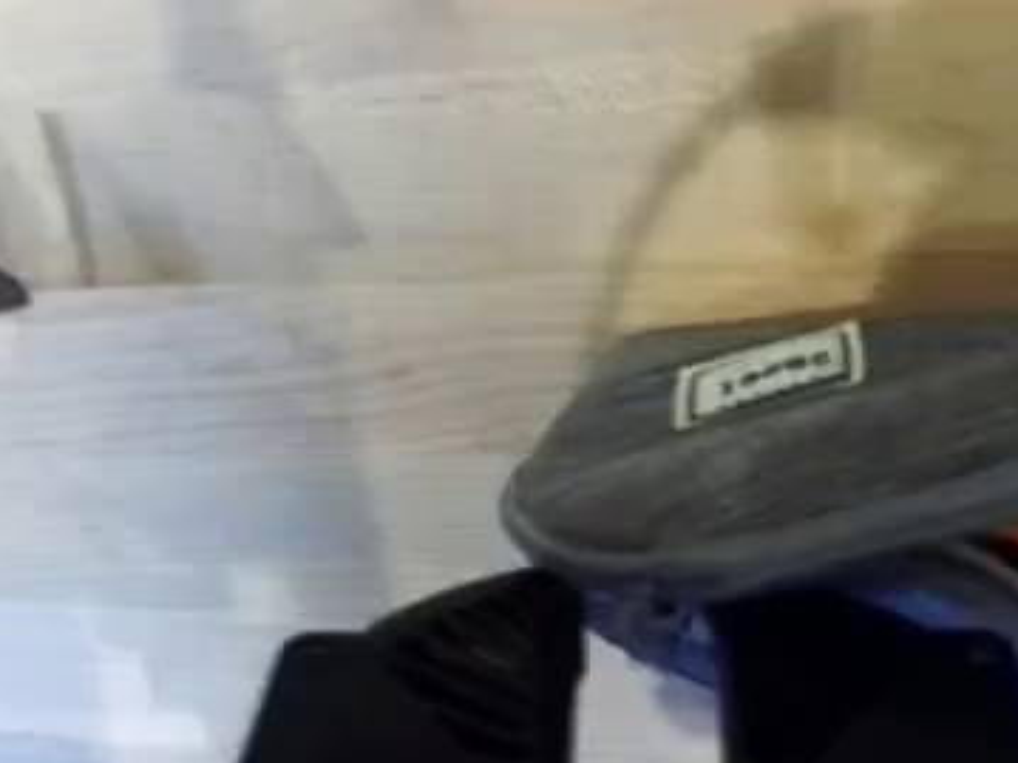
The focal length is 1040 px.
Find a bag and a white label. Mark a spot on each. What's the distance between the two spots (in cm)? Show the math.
Bag: at (784, 452), depth ≈ 19.4 cm
White label: at (803, 364), depth ≈ 21.0 cm
Offset in the image plane ≈ 2.0 cm
Depth offset = 21.0 − 19.4 = 1.6 cm
Straight-line distance = √(offset in the image plane² + depth offset²) = √(2.0² + 1.6²) = 2.6 cm
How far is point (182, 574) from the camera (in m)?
0.29
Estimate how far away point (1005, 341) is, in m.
0.20
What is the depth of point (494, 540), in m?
0.27
